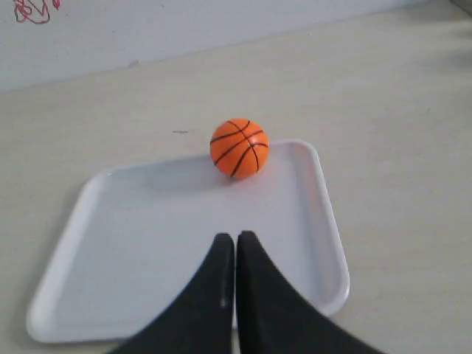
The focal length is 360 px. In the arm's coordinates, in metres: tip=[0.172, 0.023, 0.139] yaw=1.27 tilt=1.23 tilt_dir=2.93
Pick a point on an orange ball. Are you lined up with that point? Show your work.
Orange ball: pixel (237, 147)
Where the gripper would land if it went straight down: below the picture
Offset right in the picture ≈ -0.022 m
Offset up in the picture ≈ 0.209 m
Picture right, in the arm's axes = (cos(yaw), sin(yaw)) = (cos(1.27), sin(1.27)) = (0.296, 0.955)
Picture up, in the arm's axes = (-sin(yaw), cos(yaw)) = (-0.955, 0.296)
Move = offset right × picture right + offset up × picture up = -0.022 × (0.296, 0.955) + 0.209 × (-0.955, 0.296) = (-0.206, 0.041) m
New position = tip + move = (0.172, 0.023) + (-0.206, 0.041) = (-0.034, 0.064) m
Distance to move = √((-0.206)² + 0.041²) = 0.210 m
Lined up (within 0.02 m)? 0.210 ≥ 0.02, so no
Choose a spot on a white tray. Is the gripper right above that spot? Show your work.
White tray: pixel (141, 244)
Where the gripper would land if it went straight down: below the picture
Offset right in the picture ≈ -0.125 m
Offset up in the picture ≈ 0.142 m
Picture right, in the arm's axes = (cos(yaw), sin(yaw)) = (cos(1.27), sin(1.27)) = (0.296, 0.955)
Picture up, in the arm's axes = (-sin(yaw), cos(yaw)) = (-0.955, 0.296)
Move = offset right × picture right + offset up × picture up = -0.125 × (0.296, 0.955) + 0.142 × (-0.955, 0.296) = (-0.173, -0.077) m
New position = tip + move = (0.172, 0.023) + (-0.173, -0.077) = (-0.001, -0.054) m
Distance to move = √((-0.173)² + (-0.077)²) = 0.189 m
Lined up (within 0.02 m)? 0.189 ≥ 0.02, so no
